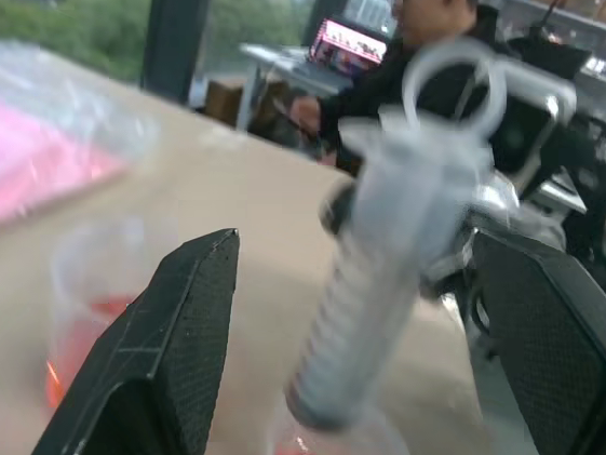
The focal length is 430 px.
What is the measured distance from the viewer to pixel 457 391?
1.230 ft

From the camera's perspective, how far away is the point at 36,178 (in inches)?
15.72

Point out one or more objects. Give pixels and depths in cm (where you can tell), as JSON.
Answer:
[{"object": "person", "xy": [435, 34], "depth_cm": 90.2}, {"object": "taller beaker", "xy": [93, 302]}]

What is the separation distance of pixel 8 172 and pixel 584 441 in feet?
1.491

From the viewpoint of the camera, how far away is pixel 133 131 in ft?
1.627

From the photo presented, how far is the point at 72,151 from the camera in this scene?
451 millimetres

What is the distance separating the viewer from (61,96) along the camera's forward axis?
0.498 m

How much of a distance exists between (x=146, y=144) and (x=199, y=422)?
1.642 feet

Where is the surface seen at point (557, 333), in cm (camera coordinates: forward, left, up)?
(6.4, -3.9, -1.6)

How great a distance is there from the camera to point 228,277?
0.090 m

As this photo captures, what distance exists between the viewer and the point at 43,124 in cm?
47.0

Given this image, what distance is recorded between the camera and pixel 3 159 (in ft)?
1.305

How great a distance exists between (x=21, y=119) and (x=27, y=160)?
3.43 inches

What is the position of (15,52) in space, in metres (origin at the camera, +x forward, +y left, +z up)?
(0.538, 0.361, 0.221)

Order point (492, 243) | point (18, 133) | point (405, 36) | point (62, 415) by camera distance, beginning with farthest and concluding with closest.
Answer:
point (405, 36) → point (18, 133) → point (492, 243) → point (62, 415)

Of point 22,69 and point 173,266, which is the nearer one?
point 173,266

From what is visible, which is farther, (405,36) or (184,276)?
(405,36)

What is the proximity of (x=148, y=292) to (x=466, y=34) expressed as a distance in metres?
1.006
